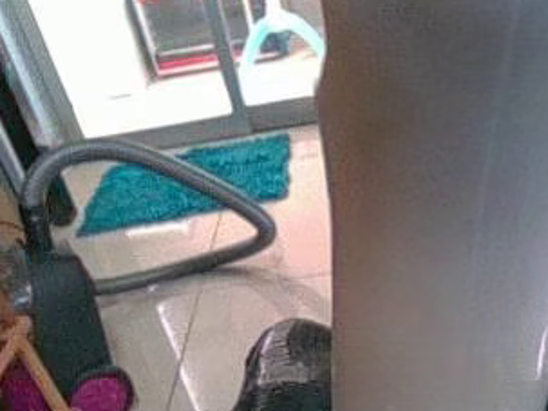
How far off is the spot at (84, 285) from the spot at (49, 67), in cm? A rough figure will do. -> 81 centimetres
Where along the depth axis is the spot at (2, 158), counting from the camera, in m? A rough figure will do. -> 1.52 metres
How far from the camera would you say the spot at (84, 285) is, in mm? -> 1019 millimetres
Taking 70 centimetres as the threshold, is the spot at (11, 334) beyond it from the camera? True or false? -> true
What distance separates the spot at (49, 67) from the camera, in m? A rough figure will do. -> 1.69 metres
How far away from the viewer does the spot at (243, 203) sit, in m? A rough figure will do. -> 1.13 metres
